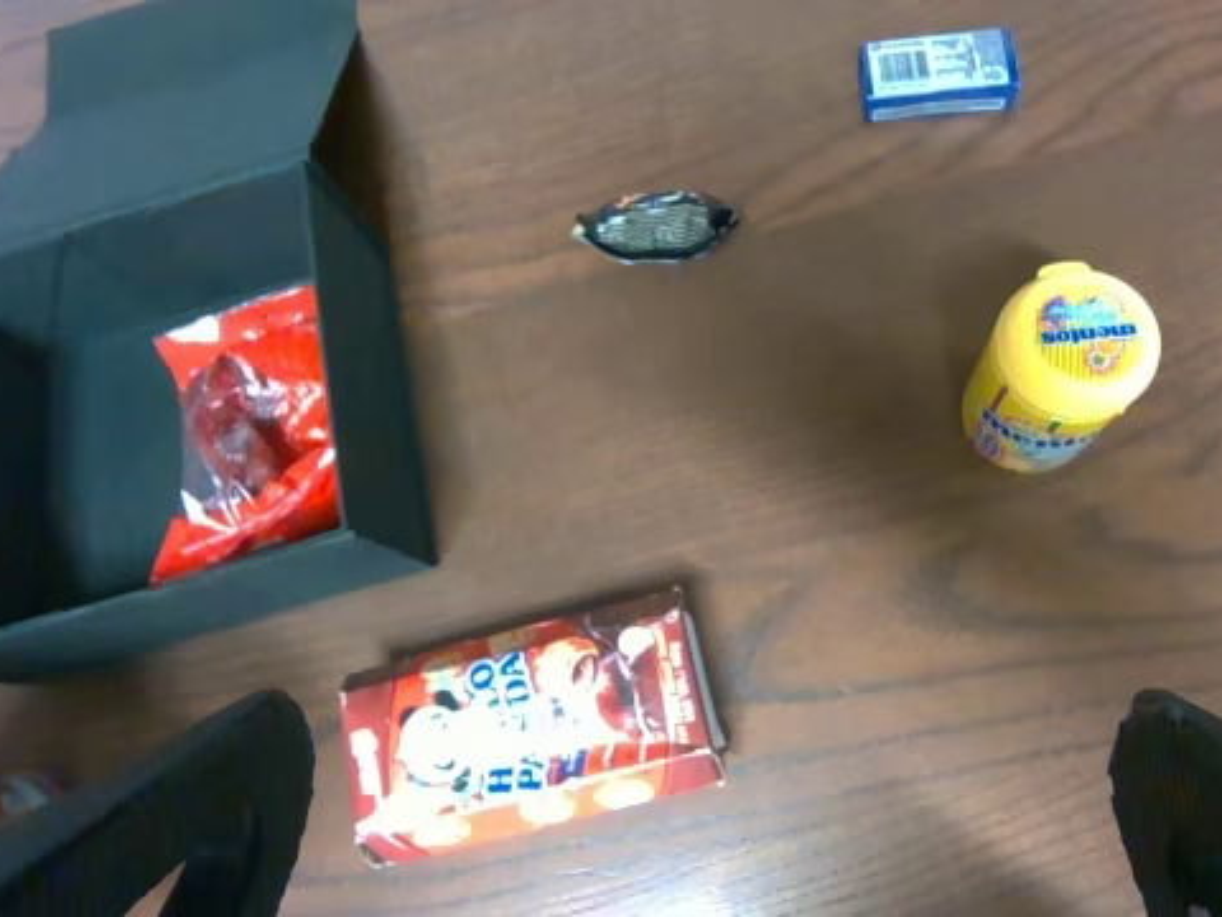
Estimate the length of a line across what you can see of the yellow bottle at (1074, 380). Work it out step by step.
True span ≈ 5.2 cm
Edge pixels: (992, 339), (1126, 406)
Span in pixels = √((1126 − 992)² + (406 − 339)²) = 150 px
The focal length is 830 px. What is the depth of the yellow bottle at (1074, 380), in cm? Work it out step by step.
Distance from the camera = focal length × true span ÷ span in pixels = 830 × 5.2 ÷ 150 = 28.8 cm
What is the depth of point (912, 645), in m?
0.353
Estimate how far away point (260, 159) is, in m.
0.378
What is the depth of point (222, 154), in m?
0.406
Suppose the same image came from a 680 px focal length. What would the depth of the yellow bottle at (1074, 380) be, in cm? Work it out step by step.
Distance from the camera = focal length × true span ÷ span in pixels = 680 × 5.2 ÷ 150 = 23.6 cm
